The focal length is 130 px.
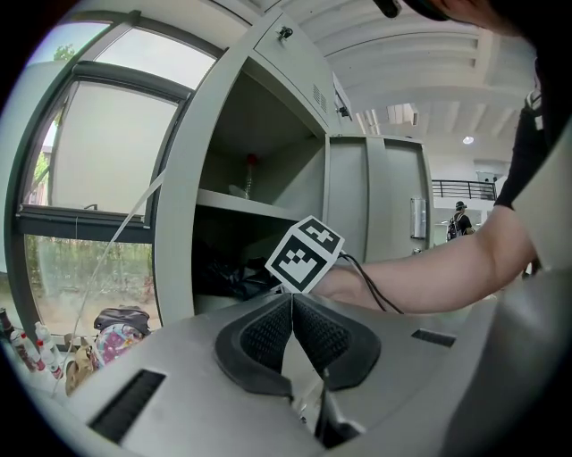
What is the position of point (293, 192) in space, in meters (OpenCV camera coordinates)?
(0.017, -0.102, 0.377)

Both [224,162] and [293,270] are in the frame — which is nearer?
[293,270]

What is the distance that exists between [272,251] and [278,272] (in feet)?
0.824

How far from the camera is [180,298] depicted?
0.300ft

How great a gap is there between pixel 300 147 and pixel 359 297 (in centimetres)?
39.8

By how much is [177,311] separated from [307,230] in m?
0.159

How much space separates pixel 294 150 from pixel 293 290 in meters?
0.388

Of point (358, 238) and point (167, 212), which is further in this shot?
point (358, 238)

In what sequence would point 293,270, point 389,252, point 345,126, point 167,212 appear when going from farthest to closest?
point 345,126, point 389,252, point 293,270, point 167,212

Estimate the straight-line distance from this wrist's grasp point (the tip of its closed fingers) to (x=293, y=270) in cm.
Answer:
4.7

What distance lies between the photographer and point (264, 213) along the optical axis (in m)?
0.232

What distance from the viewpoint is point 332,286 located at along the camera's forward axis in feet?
0.546

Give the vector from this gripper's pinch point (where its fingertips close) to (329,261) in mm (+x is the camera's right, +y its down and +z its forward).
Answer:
(38, -16, 33)

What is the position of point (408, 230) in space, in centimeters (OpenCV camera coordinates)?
(26.5, 0.6, 23.7)

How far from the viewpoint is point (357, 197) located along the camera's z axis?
0.898 ft

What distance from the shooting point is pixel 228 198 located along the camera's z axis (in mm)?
178

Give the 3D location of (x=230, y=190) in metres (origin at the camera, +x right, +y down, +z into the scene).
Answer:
(-0.189, -0.123, 0.415)

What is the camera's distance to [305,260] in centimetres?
15.2

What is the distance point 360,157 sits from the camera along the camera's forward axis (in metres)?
0.273

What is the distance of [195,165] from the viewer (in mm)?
98

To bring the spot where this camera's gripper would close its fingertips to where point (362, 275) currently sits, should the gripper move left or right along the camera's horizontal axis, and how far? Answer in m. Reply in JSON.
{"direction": "right", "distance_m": 0.090}

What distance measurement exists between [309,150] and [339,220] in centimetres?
21.6

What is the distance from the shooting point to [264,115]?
249 mm

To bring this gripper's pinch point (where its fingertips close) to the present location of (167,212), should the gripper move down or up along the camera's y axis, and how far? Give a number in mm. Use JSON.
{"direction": "up", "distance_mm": 65}

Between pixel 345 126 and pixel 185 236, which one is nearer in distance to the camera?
pixel 185 236

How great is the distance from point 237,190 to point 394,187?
1.518 feet

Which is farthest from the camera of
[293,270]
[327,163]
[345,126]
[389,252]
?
[345,126]
